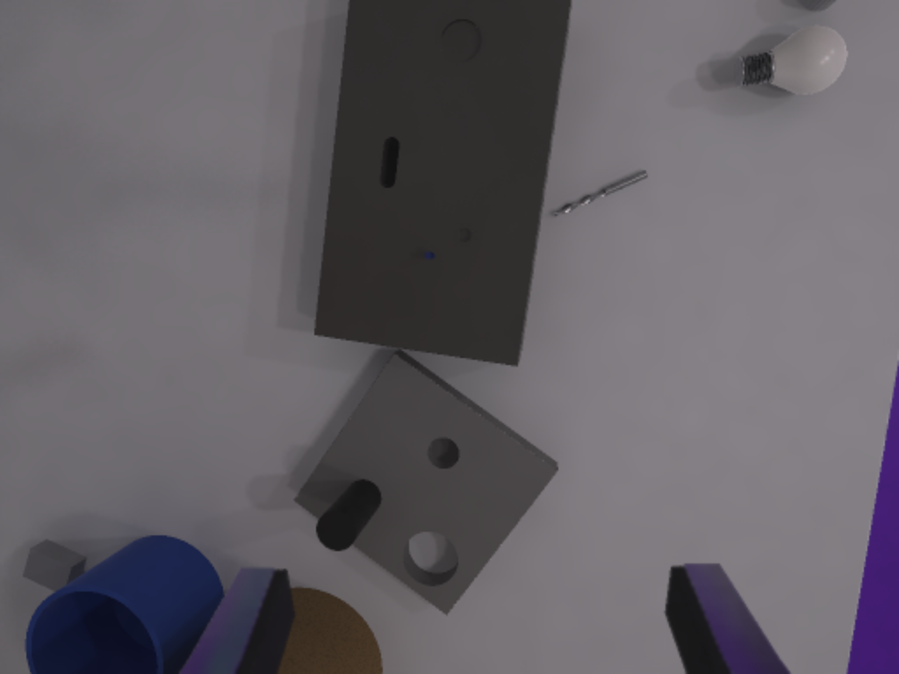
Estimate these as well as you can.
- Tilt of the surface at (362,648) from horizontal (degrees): 87
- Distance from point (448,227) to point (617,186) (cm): 10.9
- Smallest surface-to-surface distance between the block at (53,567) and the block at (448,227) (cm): 26.6
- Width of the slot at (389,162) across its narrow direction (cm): 0.9
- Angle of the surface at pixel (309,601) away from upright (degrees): 4
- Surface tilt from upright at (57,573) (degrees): 89
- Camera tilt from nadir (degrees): 11
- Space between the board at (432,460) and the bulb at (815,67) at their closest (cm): 24.6
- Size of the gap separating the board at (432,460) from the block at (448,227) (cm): 0.7
